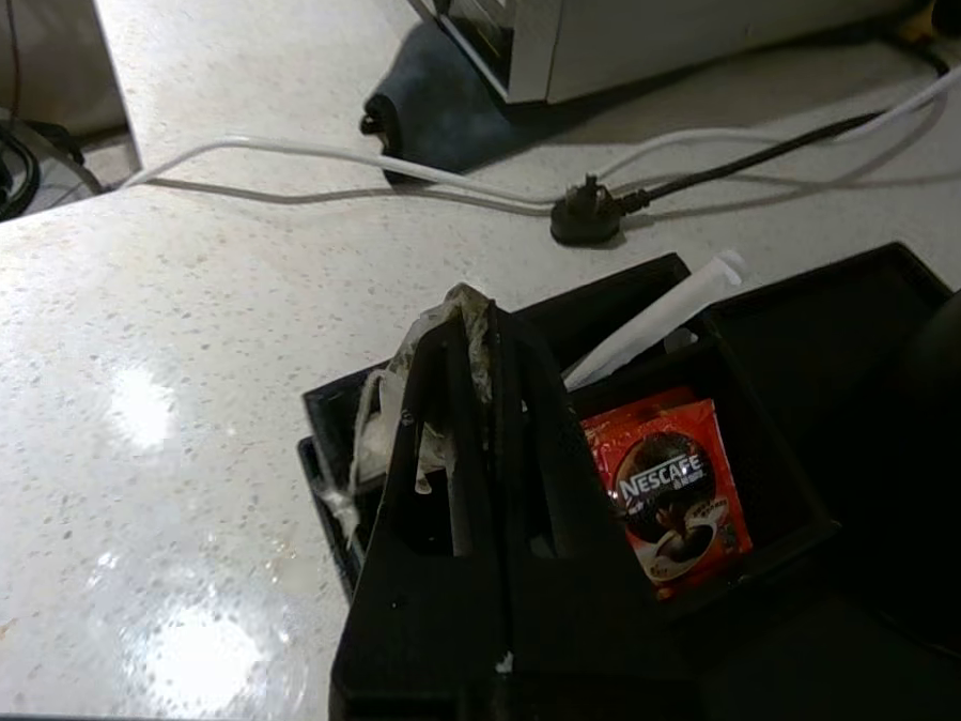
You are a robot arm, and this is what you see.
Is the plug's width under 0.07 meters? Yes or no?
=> yes
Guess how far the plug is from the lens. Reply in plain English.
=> About 0.387 meters from the camera.
